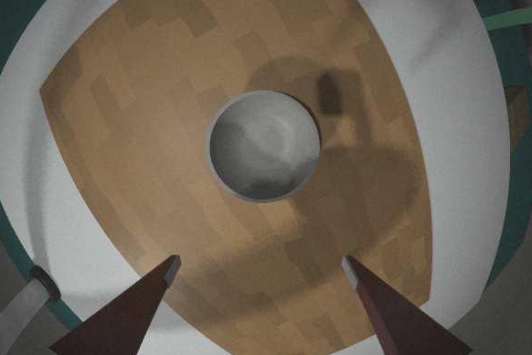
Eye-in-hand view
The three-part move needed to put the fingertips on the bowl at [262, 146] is 0.1 centimeters right, 4.2 centimeters up and 9.0 centimeters forward.
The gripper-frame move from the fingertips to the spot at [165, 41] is 8.4 centimeters left, 14.0 centimeters up and 9.1 centimeters forward.
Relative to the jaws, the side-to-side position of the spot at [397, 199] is 14.5 centimeters right.
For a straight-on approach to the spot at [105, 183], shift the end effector 16.3 centimeters left and 1.0 centimeters up.
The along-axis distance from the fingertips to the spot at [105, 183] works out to 8.8 centimeters.
